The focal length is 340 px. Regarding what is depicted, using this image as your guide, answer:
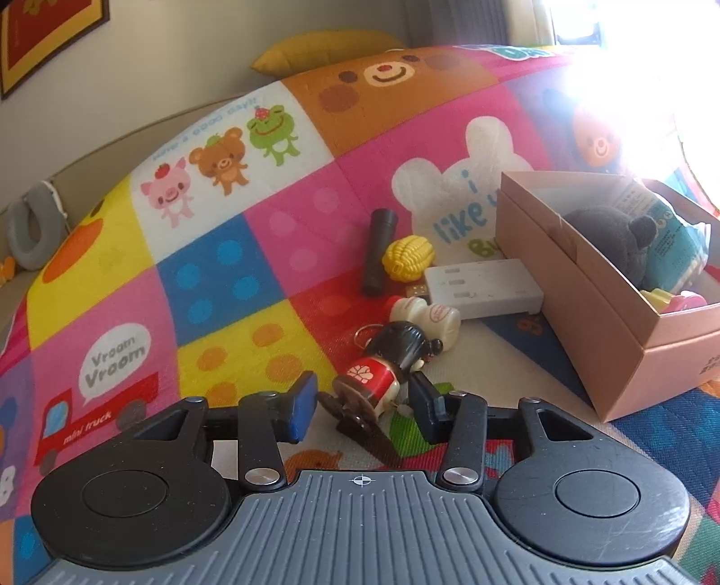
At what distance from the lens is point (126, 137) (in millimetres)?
735

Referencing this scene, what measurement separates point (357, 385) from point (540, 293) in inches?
5.37

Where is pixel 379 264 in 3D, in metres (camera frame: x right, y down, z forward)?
(0.013, -0.024, 0.245)

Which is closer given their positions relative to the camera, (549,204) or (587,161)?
(549,204)

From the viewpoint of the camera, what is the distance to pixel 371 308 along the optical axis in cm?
23.7

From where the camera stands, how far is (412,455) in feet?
0.47

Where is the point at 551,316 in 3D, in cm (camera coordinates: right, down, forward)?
(12.0, 1.2, 18.9)

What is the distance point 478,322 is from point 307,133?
224 mm

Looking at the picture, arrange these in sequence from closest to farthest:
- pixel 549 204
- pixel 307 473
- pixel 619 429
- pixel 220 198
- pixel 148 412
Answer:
pixel 307 473, pixel 619 429, pixel 148 412, pixel 549 204, pixel 220 198

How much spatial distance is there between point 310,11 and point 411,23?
32.9 cm

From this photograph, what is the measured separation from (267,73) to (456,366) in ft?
2.84

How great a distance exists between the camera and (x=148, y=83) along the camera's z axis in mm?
782

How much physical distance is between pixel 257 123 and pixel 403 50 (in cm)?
19.3

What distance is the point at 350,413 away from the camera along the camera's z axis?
0.15m

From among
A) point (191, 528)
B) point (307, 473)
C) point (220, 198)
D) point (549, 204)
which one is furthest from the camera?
point (220, 198)

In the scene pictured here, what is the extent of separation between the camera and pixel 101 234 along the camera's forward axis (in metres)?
0.26

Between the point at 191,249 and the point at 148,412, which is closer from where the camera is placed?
the point at 148,412

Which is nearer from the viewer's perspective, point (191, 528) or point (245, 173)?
point (191, 528)

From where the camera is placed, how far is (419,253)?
235 millimetres

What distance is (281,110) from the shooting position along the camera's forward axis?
286mm

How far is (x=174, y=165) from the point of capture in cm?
27.8

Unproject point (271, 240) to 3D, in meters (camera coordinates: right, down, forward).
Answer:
(-0.078, -0.049, 0.280)

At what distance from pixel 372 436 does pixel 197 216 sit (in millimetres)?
243
